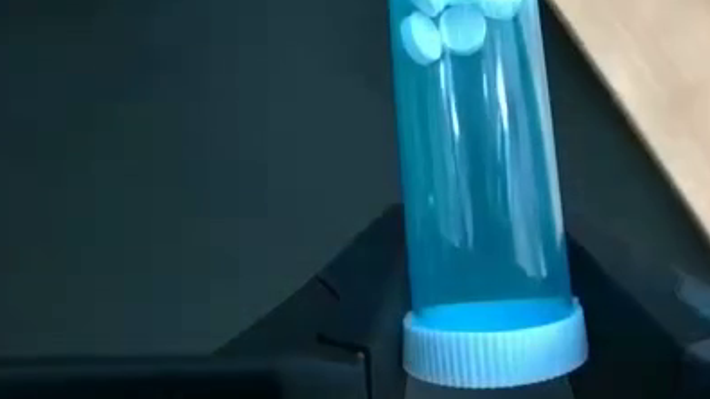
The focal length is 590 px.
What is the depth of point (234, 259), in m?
0.321
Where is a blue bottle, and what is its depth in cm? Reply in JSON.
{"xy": [495, 320], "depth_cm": 7.4}
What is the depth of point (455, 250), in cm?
7.9
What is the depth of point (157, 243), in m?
0.318
